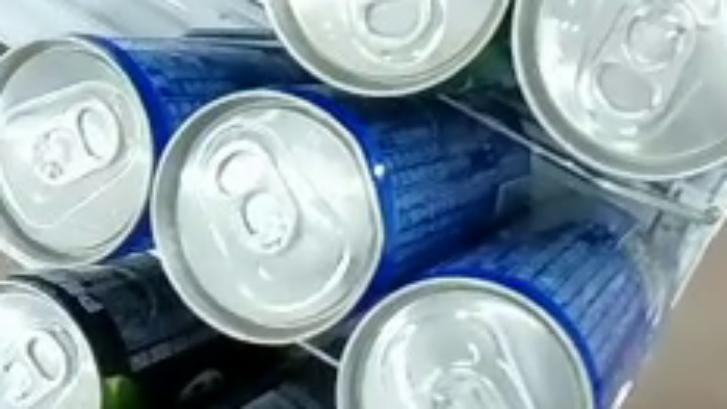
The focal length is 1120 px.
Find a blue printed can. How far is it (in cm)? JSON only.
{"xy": [301, 198], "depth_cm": 22.2}
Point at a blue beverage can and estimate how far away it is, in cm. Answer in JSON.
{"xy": [488, 369], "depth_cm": 21.3}
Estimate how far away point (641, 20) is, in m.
0.197
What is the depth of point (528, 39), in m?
0.202
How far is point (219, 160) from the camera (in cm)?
22.6
